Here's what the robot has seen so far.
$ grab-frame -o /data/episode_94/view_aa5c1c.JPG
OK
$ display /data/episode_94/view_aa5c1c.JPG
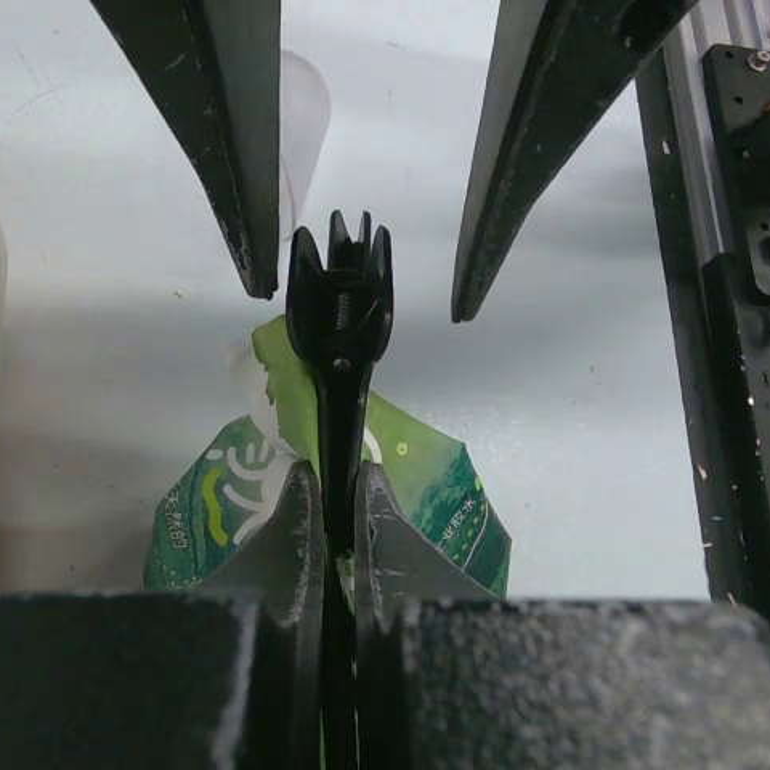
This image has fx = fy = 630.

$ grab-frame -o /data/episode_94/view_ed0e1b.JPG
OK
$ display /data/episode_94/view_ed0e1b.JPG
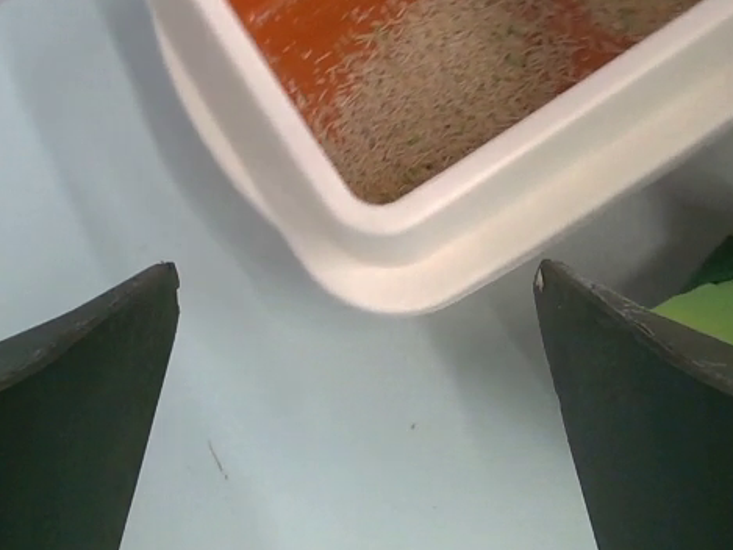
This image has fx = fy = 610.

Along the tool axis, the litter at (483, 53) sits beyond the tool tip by twenty-six centimetres.
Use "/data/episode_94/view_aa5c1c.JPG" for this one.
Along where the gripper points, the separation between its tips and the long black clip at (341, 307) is three centimetres.
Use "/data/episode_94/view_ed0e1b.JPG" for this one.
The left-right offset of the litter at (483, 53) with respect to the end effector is nine centimetres right.
